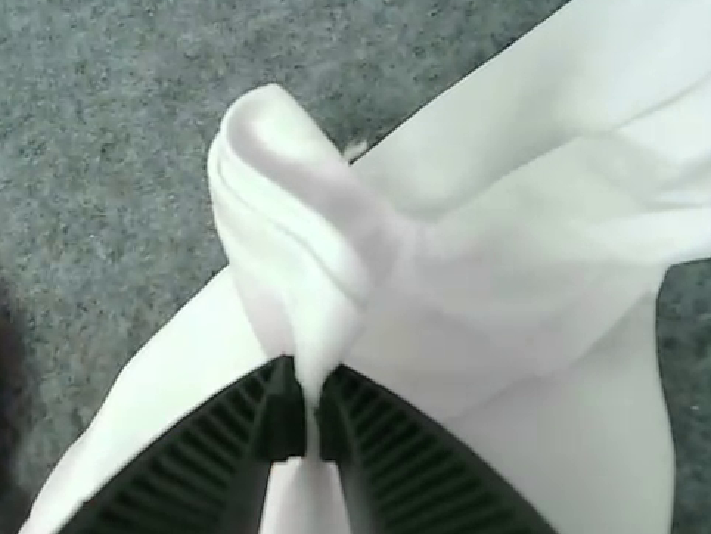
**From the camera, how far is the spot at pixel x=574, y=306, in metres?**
0.160 m

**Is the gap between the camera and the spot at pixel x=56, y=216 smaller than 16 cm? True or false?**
False

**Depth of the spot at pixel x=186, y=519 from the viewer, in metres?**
0.089 m

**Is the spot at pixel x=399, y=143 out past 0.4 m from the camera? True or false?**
False

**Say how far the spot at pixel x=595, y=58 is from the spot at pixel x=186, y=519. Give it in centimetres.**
15.0 cm

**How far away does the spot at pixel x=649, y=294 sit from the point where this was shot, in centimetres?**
16.1 cm

